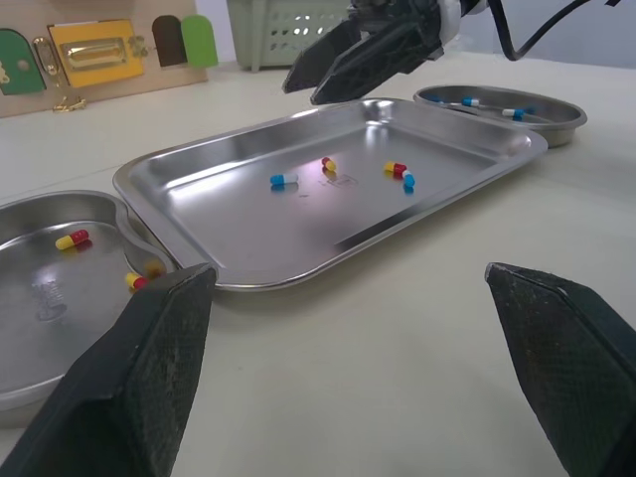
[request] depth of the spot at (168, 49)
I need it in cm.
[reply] 59 cm
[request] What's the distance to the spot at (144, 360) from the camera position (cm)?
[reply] 6 cm
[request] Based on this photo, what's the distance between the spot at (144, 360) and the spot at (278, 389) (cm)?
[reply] 10 cm
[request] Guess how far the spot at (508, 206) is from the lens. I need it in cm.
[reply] 26 cm
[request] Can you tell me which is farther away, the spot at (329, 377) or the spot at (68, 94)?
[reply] the spot at (68, 94)
